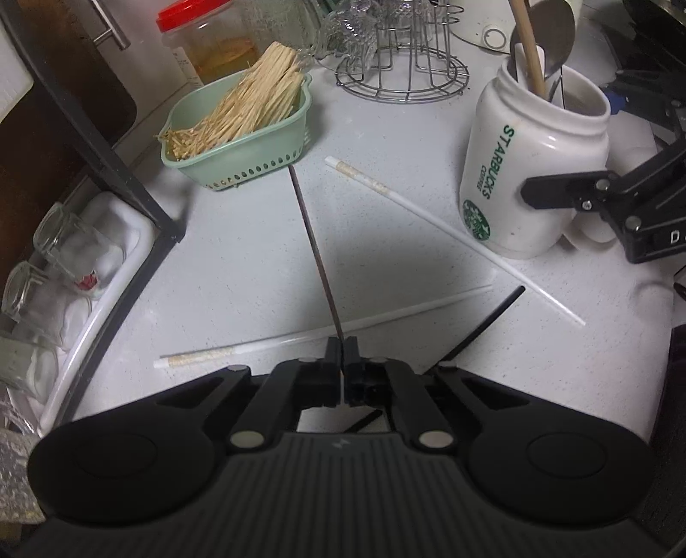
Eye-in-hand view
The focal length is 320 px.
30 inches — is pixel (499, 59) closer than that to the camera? yes
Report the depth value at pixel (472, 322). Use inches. Approximately 7.9 inches.
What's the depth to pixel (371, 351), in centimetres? It's 20.1 centimetres away.
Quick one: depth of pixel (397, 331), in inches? Estimated at 8.0 inches.
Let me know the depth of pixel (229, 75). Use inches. It's about 11.3 inches away.
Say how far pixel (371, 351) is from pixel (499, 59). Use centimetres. Approximately 45.6 centimetres.
